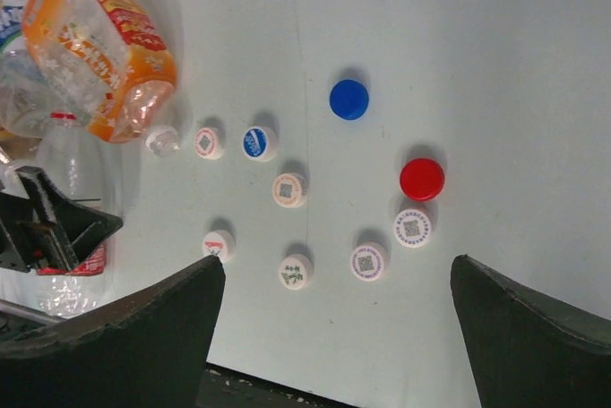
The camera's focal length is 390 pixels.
Horizontal position check: is the small round red plastic cap at column 422, row 177 right or left of the blue label at column 256, row 141 in the image? Answer: right
Estimate from the photo: is the blue cap at column 348, row 99 more than 400 millimetres from the gripper's fingertips in a straight line? (yes/no) Answer: no
Which is it in the photo: is the blue cap at column 348, row 99 up or down from the small round red plastic cap at column 422, row 177? Answer: up
